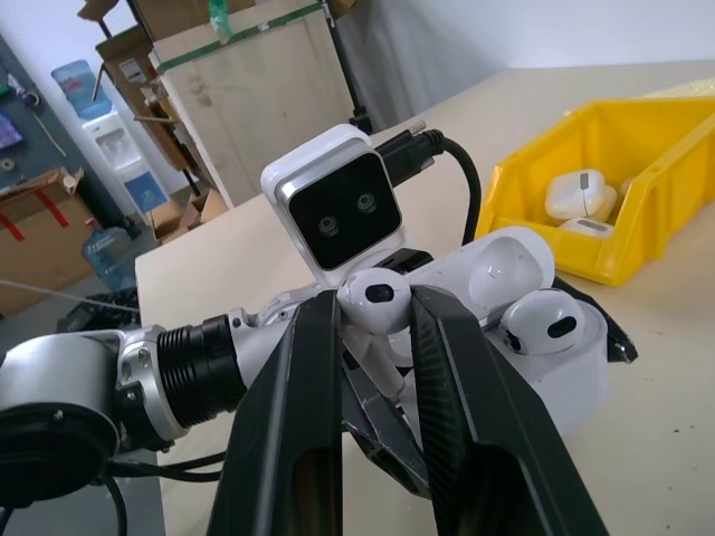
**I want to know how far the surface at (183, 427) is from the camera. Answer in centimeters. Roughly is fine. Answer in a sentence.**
From the lens, the surface at (183, 427) is about 24 centimeters away.

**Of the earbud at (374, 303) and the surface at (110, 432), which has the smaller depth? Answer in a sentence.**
Looking at the earbud at (374, 303) and the surface at (110, 432), what sits nearer the lens is the earbud at (374, 303).

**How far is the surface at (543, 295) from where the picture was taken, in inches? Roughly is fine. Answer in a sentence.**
The camera sees the surface at (543, 295) at a depth of 5 inches.

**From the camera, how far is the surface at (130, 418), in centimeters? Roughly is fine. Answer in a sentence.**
Relative to the camera, the surface at (130, 418) sits at a depth of 22 centimeters.

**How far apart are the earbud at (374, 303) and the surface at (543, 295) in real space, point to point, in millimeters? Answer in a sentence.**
The straight-line distance between the earbud at (374, 303) and the surface at (543, 295) is 53 millimeters.

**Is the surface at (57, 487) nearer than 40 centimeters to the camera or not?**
yes

